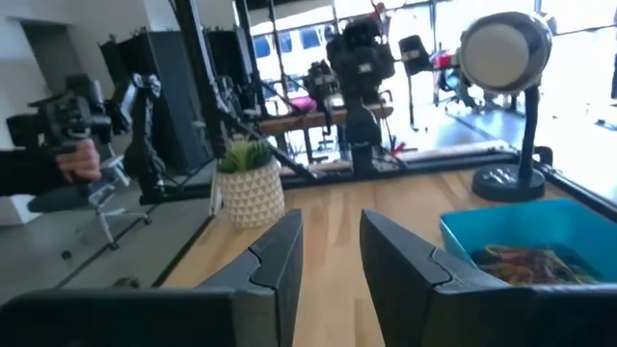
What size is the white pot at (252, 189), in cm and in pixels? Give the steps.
True span ≈ 12.5 cm
Edges: (224, 204), (282, 189)
Span in pixels = sqrt((282 - 224)^2 + (204 - 189)^2) = 60 px
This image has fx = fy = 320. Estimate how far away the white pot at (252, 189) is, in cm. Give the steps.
Distance = focal length * true span / span in pixels = 320 * 12.5 / 60 = 66.7 cm
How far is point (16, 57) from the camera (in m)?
3.59
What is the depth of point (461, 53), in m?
0.52
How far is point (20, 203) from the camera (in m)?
3.32
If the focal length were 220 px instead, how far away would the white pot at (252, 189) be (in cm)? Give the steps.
Distance = focal length * true span / span in pixels = 220 * 12.5 / 60 = 45.8 cm
